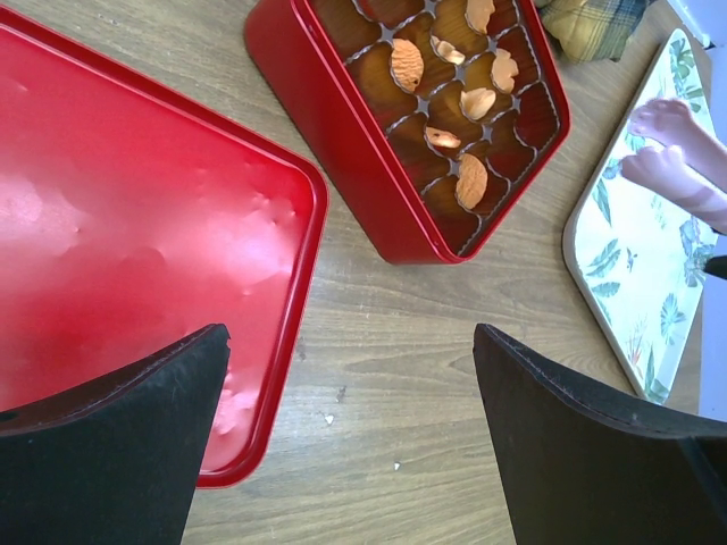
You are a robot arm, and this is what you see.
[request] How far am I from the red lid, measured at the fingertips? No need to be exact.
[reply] Around 0.13 meters.
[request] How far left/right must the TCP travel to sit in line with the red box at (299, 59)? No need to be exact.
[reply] 0.03 meters to the left.
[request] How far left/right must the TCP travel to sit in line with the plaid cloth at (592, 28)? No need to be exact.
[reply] 0.21 meters to the right.
